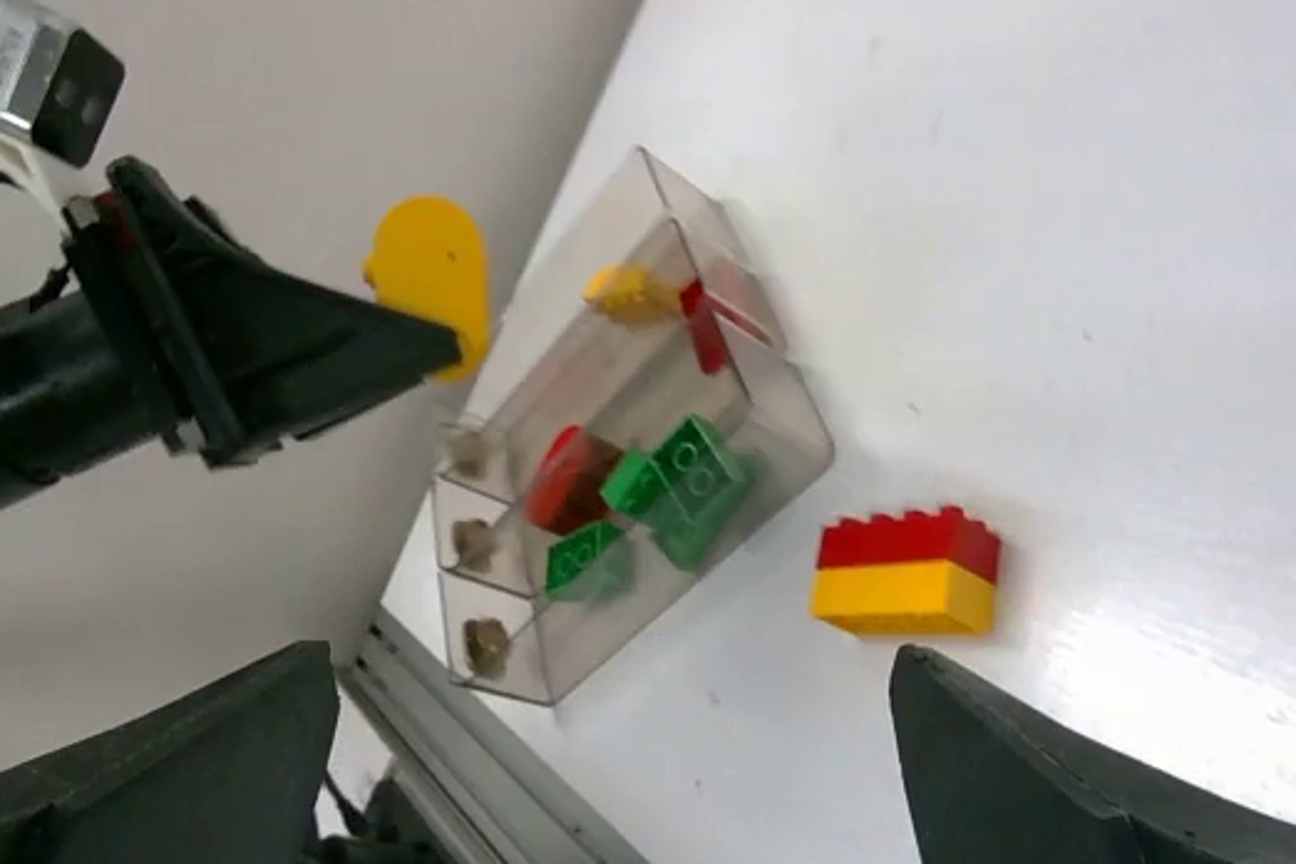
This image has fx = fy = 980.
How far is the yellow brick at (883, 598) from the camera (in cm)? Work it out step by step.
Physical size ≈ 6.8 cm
Edge pixels: (813, 598), (994, 598)
Apparent size = 994 - 813 = 181 px
Depth = focal length · physical size / apparent size = 980 · 6.8 / 181 = 36.8 cm
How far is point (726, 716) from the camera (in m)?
0.45
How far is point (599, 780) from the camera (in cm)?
50.5
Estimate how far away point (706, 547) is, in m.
0.48
